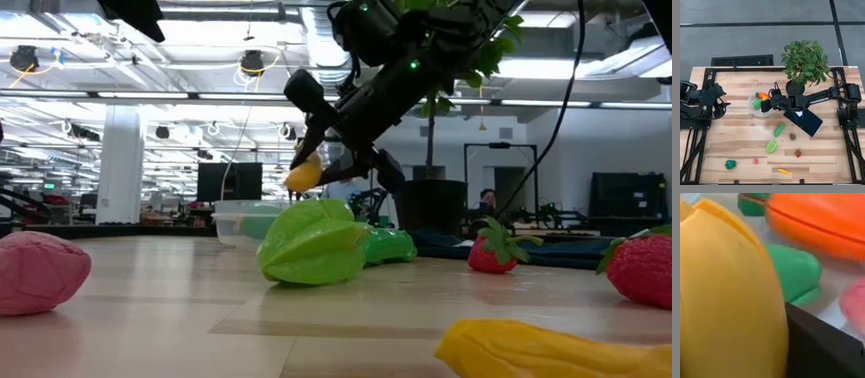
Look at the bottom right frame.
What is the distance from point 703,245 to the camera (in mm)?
75

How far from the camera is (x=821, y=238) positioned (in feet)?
0.578

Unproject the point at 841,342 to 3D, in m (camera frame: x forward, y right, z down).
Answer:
(0.083, 0.015, 0.013)

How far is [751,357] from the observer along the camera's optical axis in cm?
8.2

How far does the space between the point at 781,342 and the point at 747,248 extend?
2.4 cm

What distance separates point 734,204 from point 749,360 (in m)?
0.178

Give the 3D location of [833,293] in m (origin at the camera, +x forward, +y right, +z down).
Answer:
(0.196, 0.031, 0.004)

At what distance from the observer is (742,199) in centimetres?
20.1

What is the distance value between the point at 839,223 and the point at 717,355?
11.1 cm

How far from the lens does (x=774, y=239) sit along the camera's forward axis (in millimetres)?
216

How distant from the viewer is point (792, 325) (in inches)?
3.73

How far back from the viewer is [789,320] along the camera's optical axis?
0.097m

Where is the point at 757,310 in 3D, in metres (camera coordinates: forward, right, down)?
(0.079, -0.004, 0.006)

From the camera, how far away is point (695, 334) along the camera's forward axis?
77 mm

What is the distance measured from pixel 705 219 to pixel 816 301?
12.9cm

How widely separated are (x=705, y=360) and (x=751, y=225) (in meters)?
0.157

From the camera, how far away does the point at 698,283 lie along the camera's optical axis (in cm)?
7.4

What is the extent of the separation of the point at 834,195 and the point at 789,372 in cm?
10.4
